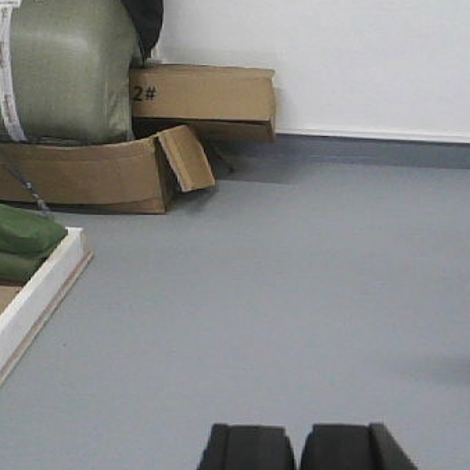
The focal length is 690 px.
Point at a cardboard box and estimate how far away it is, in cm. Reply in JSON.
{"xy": [229, 103], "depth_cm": 239.0}
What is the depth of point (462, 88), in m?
2.564
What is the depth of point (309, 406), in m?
1.518
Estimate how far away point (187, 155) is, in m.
2.360
